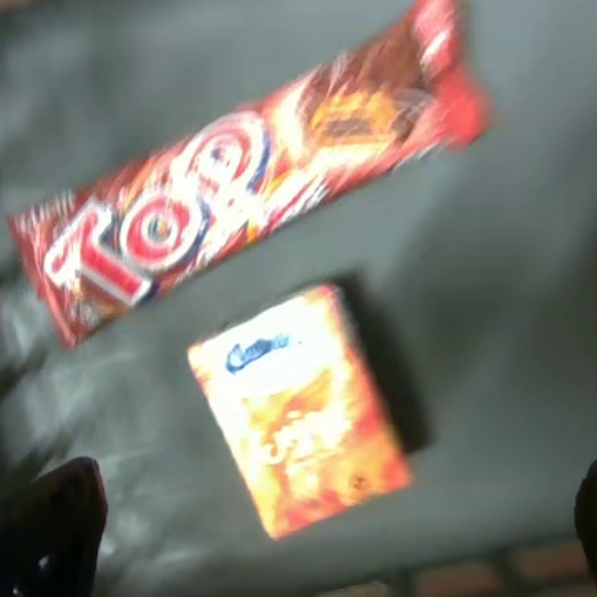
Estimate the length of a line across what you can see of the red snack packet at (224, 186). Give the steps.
Physical size: about 17.2 cm
Endpoints: (34, 287), (461, 61)
Apparent size = sqrt((461 - 34)^2 + (287 - 61)^2) = 483 px
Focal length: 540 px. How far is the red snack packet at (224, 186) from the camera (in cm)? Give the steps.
Depth = focal length * physical size / apparent size = 540 * 17.2 / 483 = 19.2 cm
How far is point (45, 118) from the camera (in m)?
0.201
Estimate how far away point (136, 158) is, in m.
0.202
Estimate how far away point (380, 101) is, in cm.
18.1
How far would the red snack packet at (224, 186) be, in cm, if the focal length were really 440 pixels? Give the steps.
Depth = focal length * physical size / apparent size = 440 * 17.2 / 483 = 15.7 cm
